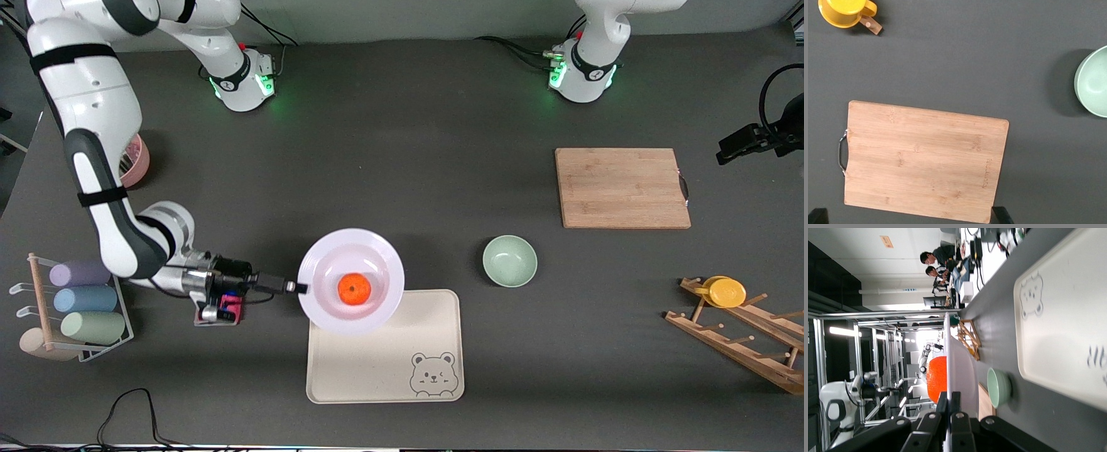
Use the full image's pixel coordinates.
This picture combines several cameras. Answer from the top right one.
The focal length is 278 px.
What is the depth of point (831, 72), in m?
0.567
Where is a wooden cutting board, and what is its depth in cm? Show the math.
Location: (924, 170)
Endpoints: (847, 152), (1000, 172)
Size in the image = √((1000 - 847)² + (172 - 152)²) = 154 px
Real size ≈ 32.5 cm
Distance = focal length · real size / size in the image = 278 · 32.5 / 154 = 58.7 cm
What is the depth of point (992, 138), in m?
0.568
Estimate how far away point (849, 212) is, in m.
0.638
